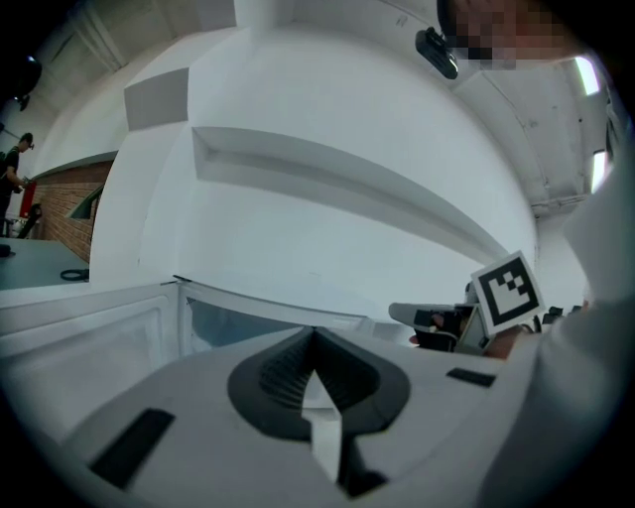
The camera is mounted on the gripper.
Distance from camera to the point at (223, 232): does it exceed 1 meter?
No.
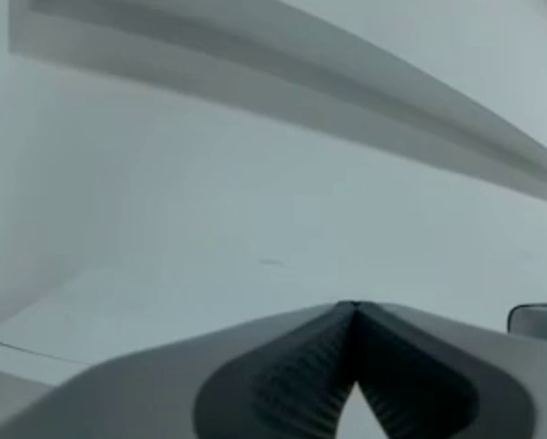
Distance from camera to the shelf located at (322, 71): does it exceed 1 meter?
No.
